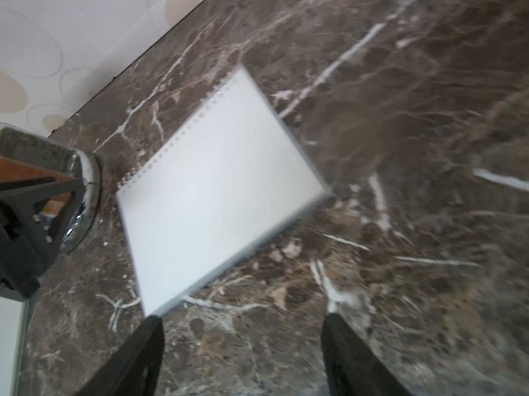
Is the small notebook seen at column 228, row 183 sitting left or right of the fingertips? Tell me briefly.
Left, that's it.
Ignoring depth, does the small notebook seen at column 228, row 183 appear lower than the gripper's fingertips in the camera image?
No.
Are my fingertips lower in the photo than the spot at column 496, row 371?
No.
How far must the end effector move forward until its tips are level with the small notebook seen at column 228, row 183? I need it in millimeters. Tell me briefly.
About 149 millimeters, forward only.
